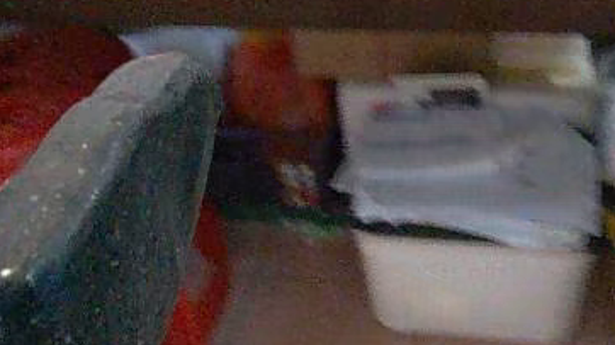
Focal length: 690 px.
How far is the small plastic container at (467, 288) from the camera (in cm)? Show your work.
True size ~ 29.3 cm
Opposite edges: (368, 279), (581, 299)
Apparent size = sqrt((581 - 368)**2 + (299 - 279)**2) = 214 px
Distance = focal length * true size / apparent size = 690 * 29.3 / 214 = 94.5 cm
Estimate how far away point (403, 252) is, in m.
0.927
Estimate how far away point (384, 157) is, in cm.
95.9
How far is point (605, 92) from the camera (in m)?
1.009
